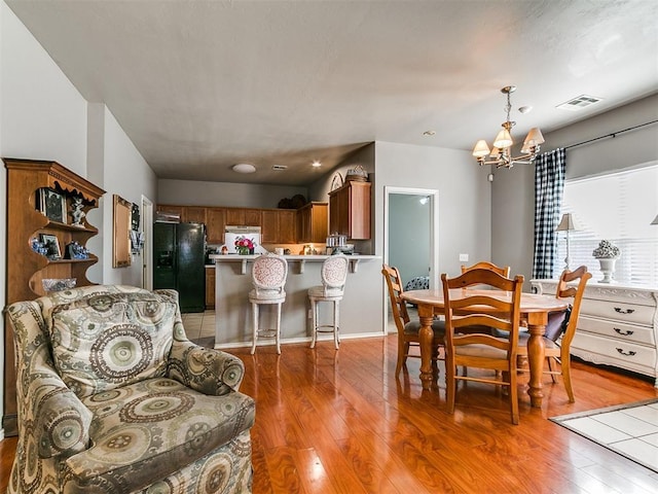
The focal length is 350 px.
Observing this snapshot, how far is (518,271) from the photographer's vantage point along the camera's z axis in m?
4.86

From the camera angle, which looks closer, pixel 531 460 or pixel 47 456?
pixel 47 456

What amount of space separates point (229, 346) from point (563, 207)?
173 inches

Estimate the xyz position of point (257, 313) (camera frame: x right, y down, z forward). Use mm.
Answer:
(-830, 770, 4070)

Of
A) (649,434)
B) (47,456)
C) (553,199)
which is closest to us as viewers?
(47,456)

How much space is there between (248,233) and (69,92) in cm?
468

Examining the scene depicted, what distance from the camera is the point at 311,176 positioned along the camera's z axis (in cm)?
704

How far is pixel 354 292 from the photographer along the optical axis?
4.76m

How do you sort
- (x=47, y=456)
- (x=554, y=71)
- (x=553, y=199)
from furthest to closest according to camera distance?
(x=553, y=199), (x=554, y=71), (x=47, y=456)

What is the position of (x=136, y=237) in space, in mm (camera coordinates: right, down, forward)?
(-2695, -137, 4898)

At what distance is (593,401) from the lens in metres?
2.62

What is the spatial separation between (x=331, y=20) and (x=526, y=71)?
5.77 ft

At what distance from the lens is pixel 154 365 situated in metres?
1.77

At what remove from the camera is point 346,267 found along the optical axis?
4156mm

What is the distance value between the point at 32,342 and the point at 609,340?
14.2 feet

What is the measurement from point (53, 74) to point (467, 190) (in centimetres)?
498

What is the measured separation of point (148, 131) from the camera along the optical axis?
4.37 m

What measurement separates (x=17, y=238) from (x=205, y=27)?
1.79 metres

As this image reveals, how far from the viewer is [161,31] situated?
238 centimetres

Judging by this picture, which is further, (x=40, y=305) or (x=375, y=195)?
(x=375, y=195)

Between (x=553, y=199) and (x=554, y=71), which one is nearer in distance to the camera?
(x=554, y=71)

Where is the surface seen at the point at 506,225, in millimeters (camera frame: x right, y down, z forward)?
(2578, -306, 5094)

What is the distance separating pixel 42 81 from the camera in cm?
257
